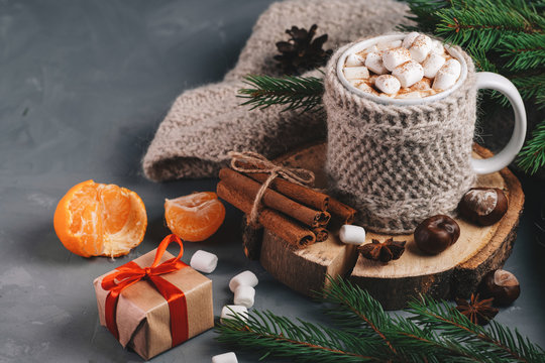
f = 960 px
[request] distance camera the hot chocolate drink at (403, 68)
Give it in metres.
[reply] Around 0.564 m.
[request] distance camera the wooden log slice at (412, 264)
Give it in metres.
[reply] Around 0.581 m.
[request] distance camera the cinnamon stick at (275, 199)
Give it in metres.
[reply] Around 0.606 m.
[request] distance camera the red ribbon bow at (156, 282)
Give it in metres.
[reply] Around 0.565 m.
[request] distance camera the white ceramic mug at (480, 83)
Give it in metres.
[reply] Around 0.581 m.
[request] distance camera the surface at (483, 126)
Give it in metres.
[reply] Around 0.705 m.
